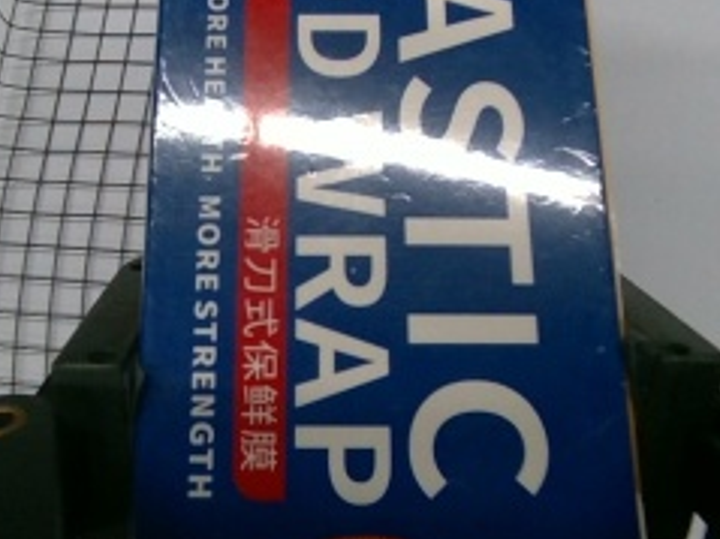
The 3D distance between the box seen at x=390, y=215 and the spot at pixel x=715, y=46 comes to 0.23 meters.
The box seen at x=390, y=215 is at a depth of 0.07 meters.
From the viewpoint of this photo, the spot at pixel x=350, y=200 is 0.07 meters away.
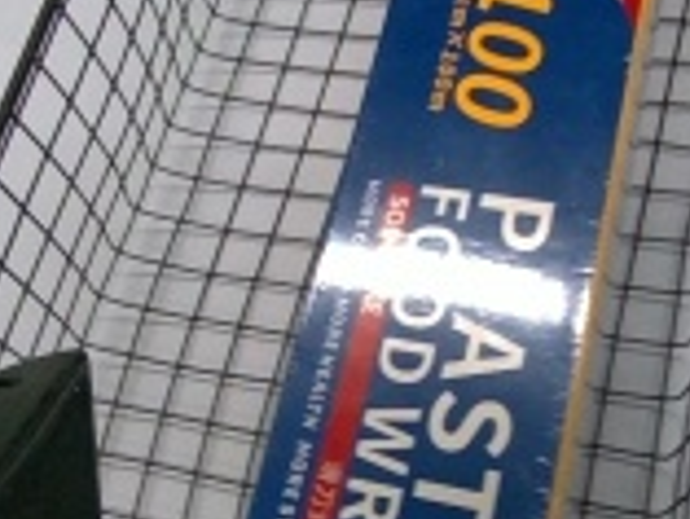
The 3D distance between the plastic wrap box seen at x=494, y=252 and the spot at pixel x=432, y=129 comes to 0.03 meters.
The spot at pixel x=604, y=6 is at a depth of 0.19 meters.
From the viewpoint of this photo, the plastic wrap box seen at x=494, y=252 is 0.18 meters away.
